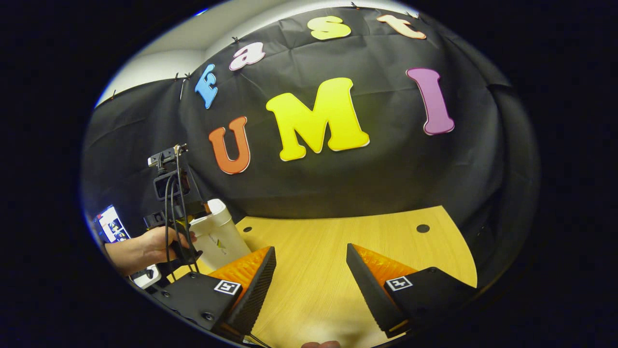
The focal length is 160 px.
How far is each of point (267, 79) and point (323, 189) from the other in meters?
0.599

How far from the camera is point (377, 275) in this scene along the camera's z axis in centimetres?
8.0

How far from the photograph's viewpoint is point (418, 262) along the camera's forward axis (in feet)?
0.993

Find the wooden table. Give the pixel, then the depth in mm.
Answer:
(328, 261), 443 mm

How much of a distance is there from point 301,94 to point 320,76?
0.382 feet

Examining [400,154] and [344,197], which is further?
[344,197]

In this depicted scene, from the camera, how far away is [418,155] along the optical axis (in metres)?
0.449

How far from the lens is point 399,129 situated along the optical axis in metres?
0.437

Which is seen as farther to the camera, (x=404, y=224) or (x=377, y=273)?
(x=404, y=224)

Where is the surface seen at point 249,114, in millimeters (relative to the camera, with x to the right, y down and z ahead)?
(-271, -330, 607)

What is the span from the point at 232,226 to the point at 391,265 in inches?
17.94

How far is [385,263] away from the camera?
3.74 inches

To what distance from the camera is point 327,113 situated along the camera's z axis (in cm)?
50.2

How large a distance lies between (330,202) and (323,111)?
41.9 centimetres

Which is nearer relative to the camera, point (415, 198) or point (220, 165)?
point (415, 198)

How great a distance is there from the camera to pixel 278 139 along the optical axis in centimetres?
60.1

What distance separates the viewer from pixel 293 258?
48.7 centimetres

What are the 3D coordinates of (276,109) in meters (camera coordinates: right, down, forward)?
(-0.132, -0.314, 0.557)
